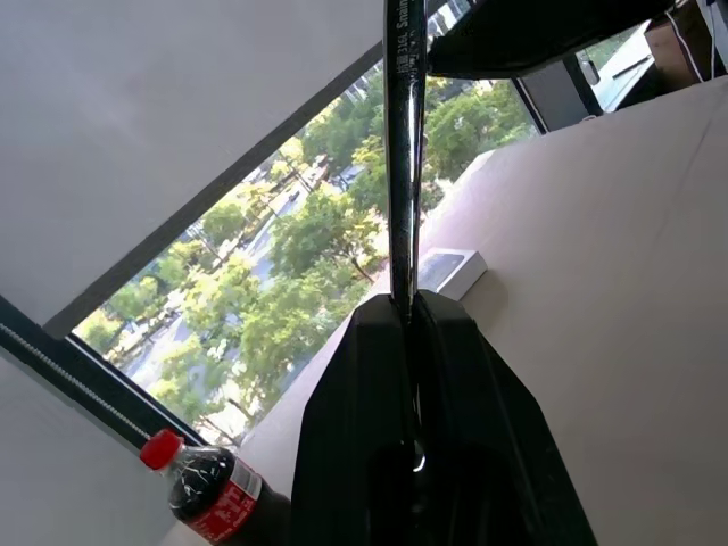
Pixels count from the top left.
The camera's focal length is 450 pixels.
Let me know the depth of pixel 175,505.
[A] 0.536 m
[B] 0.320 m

[B]

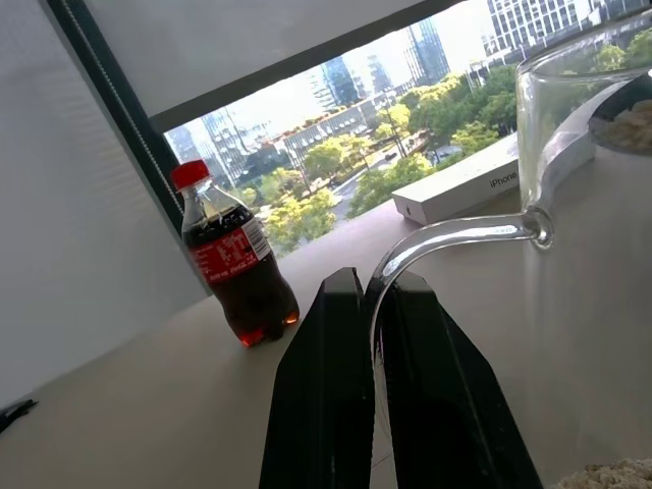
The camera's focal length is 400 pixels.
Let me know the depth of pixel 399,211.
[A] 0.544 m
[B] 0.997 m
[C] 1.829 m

[A]

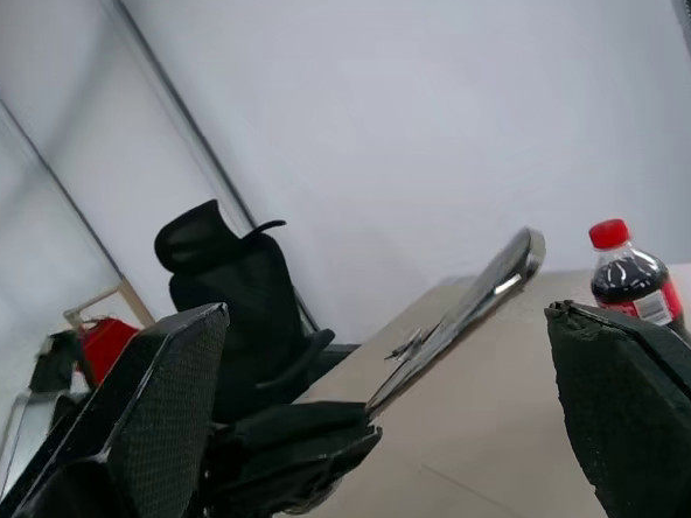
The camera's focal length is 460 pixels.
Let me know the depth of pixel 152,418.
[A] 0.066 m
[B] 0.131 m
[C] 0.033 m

[A]

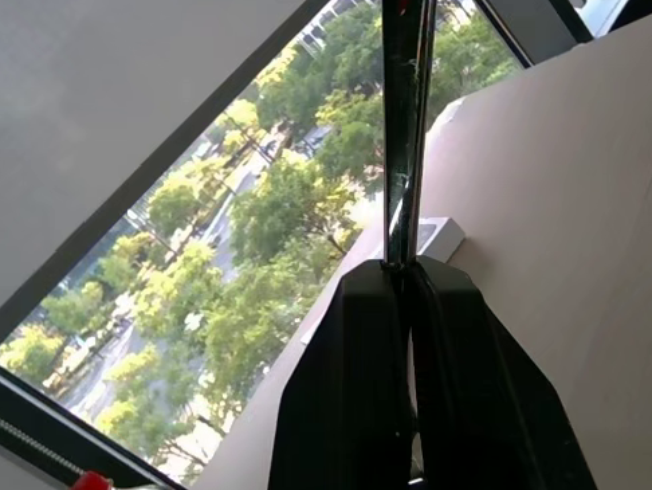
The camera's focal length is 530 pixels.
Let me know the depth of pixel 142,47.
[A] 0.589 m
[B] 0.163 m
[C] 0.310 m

[A]

